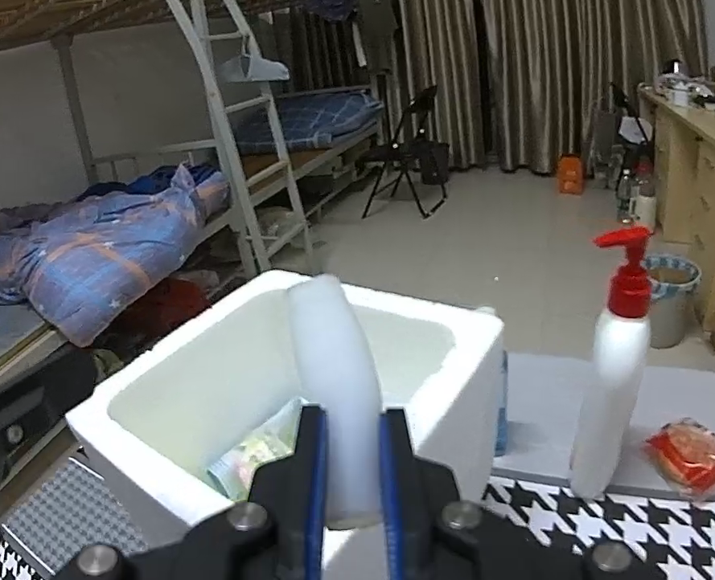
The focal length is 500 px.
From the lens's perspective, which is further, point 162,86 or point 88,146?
point 162,86

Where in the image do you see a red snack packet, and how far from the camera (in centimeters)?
[692,455], 30.1 centimeters

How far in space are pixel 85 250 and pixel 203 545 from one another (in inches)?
57.73

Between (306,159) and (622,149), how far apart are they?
197.9 cm

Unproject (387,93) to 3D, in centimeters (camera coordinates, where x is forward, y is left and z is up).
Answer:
(366.9, -23.6, 154.7)

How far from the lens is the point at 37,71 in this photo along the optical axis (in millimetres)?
1938

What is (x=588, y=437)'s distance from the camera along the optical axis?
0.295 meters

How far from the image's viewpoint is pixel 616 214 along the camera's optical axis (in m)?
2.669

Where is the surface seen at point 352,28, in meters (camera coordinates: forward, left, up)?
(3.180, 0.031, 1.872)

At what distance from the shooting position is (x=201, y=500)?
0.171 metres

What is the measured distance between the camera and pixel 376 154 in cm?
321.9

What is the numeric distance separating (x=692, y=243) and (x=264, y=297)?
2041 mm

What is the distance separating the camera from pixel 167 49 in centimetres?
277.8

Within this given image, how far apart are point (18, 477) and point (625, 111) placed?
12.084ft

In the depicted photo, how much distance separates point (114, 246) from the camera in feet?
4.446

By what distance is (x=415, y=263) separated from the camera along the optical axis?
7.963ft

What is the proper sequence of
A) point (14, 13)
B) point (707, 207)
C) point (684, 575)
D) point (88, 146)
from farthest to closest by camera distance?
point (88, 146) → point (707, 207) → point (14, 13) → point (684, 575)

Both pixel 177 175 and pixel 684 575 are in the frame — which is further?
pixel 177 175
